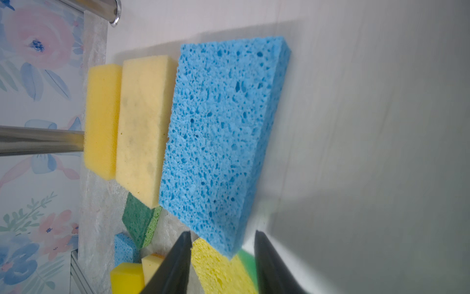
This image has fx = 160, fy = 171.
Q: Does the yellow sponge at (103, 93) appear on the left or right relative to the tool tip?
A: Left.
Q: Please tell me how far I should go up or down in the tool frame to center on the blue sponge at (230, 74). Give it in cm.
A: 8.0 centimetres up.
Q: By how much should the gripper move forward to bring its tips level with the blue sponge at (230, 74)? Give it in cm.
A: 4.5 centimetres.
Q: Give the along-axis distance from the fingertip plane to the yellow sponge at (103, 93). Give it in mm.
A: 120 millimetres.
